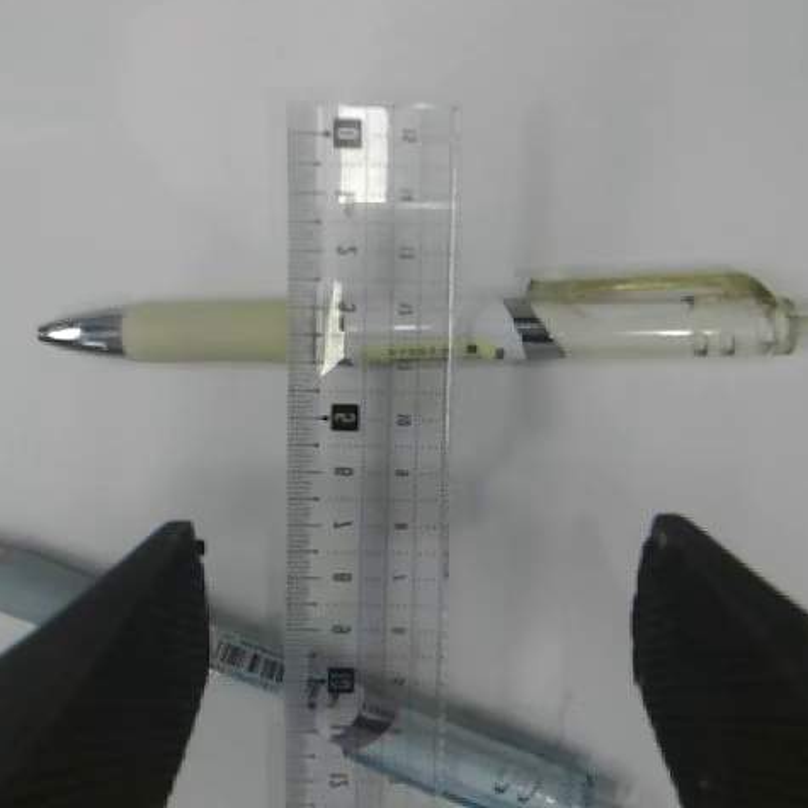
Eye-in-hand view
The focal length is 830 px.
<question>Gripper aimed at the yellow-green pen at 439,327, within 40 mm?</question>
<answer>Yes.</answer>
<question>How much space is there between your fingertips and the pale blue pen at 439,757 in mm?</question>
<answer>Roughly 66 mm.</answer>
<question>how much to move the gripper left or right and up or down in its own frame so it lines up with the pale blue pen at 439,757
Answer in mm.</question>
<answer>4 mm to the right and 64 mm down.</answer>
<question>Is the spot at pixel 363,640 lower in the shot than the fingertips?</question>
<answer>Yes.</answer>
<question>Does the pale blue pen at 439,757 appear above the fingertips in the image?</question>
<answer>No.</answer>
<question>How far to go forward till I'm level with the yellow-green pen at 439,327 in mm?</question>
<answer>Roughly 41 mm.</answer>
